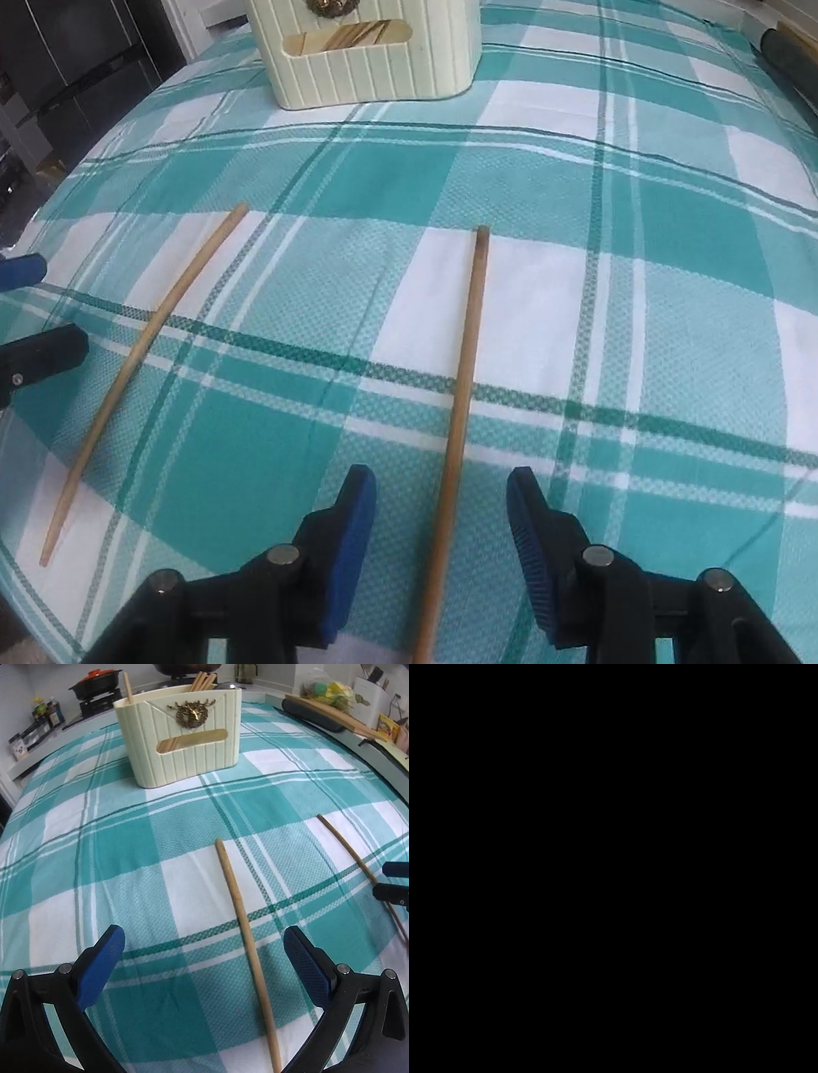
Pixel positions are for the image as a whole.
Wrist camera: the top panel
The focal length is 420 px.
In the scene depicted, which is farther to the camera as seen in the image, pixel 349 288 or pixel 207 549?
pixel 349 288

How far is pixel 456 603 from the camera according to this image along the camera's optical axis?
110mm

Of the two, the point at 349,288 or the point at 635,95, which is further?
the point at 635,95

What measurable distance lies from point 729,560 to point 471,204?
193 millimetres

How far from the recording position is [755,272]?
0.153 m

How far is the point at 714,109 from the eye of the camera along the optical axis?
23.5 cm

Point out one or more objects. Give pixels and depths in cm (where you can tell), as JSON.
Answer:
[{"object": "pale chopstick", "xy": [135, 355], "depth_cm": 18.4}, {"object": "cream utensil holder", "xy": [372, 34], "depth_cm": 22.9}, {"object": "darker chopstick", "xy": [462, 371], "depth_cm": 15.2}, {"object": "dark roll", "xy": [812, 78]}]

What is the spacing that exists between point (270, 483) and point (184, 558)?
0.165 ft

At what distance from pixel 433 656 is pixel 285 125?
13.06 inches

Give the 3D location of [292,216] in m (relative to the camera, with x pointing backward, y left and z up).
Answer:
(-0.217, 0.064, 0.063)

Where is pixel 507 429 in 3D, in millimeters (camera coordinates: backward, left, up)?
(-138, -34, -34)

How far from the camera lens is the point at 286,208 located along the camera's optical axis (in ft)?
0.727

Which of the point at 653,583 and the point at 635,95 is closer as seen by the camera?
the point at 653,583

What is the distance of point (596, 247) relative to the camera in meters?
0.174

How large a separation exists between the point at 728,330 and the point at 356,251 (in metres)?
0.174

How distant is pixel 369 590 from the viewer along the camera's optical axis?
0.379 feet

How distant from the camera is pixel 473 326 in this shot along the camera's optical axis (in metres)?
0.162

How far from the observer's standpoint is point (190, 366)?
174mm
